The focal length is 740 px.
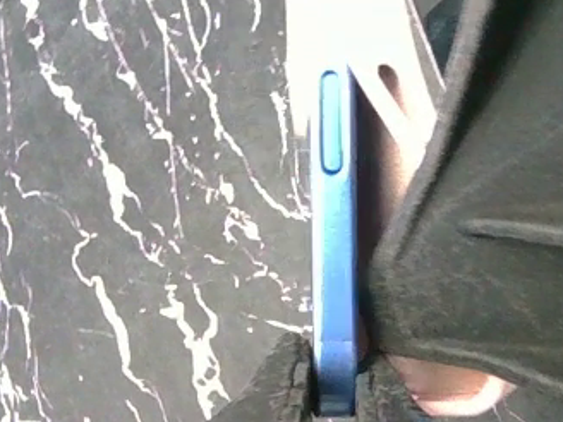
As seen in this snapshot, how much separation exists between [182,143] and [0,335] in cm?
16.0

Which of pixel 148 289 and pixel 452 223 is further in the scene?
pixel 148 289

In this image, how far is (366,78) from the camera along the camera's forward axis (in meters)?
0.125

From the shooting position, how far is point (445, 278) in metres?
0.113

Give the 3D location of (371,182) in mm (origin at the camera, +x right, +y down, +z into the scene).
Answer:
(16, -5, 132)

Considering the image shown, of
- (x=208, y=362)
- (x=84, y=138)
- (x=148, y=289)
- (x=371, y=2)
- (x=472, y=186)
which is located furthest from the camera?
(x=84, y=138)

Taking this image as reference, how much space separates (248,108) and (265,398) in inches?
9.27

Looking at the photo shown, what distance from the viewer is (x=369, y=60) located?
0.125 metres

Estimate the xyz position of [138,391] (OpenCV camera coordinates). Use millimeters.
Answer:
(-68, 88, 359)

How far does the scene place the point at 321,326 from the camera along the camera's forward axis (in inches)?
4.84

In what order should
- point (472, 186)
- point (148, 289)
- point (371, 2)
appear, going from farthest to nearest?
1. point (148, 289)
2. point (371, 2)
3. point (472, 186)

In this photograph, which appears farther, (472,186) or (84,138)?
(84,138)

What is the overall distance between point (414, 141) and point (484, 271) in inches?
1.11

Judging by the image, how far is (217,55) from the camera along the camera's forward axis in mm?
344

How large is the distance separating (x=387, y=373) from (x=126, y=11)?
299mm

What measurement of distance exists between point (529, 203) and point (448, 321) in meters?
0.028

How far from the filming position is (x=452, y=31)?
0.277 m

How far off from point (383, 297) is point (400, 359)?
0.041 feet

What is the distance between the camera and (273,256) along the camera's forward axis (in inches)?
12.62

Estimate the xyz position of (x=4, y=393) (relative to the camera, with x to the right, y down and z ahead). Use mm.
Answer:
(-150, 100, 411)

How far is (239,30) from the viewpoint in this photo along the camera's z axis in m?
0.338

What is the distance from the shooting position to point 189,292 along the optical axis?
34.5 centimetres
